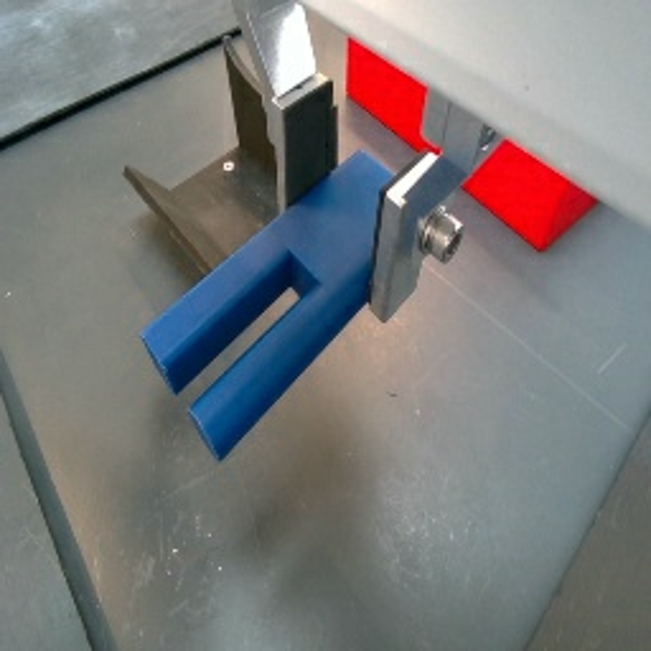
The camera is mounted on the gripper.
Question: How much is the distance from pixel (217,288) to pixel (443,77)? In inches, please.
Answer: ~3.6 in

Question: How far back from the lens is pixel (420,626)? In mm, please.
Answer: ~175 mm

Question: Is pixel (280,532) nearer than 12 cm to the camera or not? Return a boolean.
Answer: false

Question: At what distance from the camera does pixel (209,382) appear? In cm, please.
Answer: ~24.2 cm

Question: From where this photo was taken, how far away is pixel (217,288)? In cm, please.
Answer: ~13.8 cm

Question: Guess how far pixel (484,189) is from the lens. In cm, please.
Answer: ~30.7 cm

